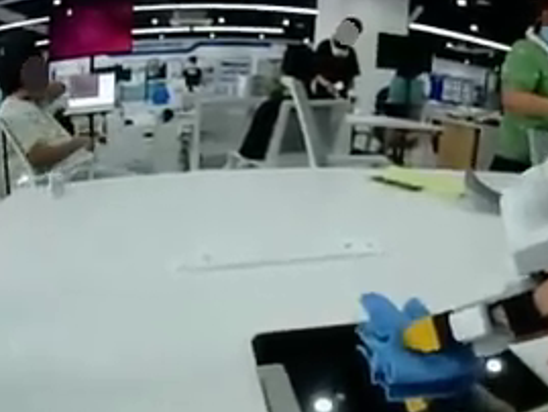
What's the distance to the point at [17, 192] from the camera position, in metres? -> approximately 0.984 metres
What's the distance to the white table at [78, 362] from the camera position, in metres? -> approximately 0.344 metres
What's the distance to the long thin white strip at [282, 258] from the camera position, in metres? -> approximately 0.569 metres
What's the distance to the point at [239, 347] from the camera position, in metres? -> approximately 0.372 metres
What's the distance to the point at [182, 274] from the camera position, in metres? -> approximately 0.522 metres
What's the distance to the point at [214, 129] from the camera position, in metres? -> approximately 2.932 metres
